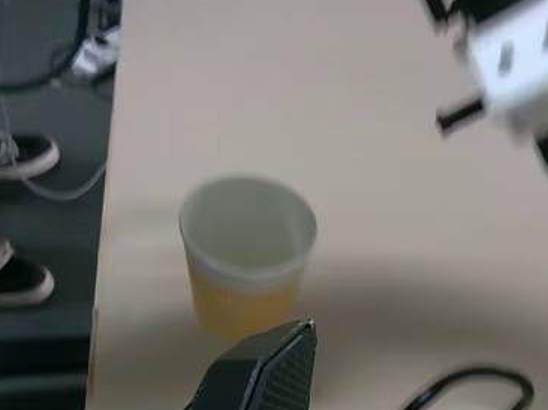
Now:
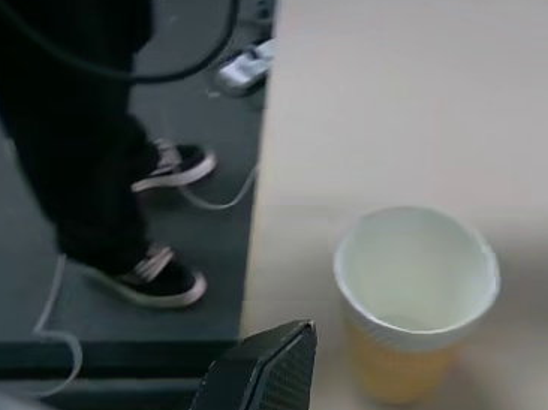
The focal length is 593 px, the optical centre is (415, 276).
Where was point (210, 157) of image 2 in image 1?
[54, 151]
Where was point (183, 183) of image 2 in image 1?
[24, 176]
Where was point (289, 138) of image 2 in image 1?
[139, 121]
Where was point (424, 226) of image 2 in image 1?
[259, 192]
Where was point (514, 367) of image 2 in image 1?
[345, 315]
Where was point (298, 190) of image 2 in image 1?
[148, 168]
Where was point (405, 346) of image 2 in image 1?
[241, 287]
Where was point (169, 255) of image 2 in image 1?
[11, 250]
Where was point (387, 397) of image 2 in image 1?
[232, 341]
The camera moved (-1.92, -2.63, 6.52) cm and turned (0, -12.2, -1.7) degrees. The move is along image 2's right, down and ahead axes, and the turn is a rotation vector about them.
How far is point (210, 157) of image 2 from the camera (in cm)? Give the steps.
In image 1: (54, 151)
Lens distortion: small
With the camera's turn undone = (54, 151) rotated by (0, 12.2, 1.7) degrees = (213, 155)
Parallax in x = 213 - 210 = 3 px, too small to triangulate
Depth by eye: about 137.7 cm
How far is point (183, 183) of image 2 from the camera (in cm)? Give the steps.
In image 1: (24, 176)
Lens distortion: too large to triangulate
Depth by eye: about 133.4 cm
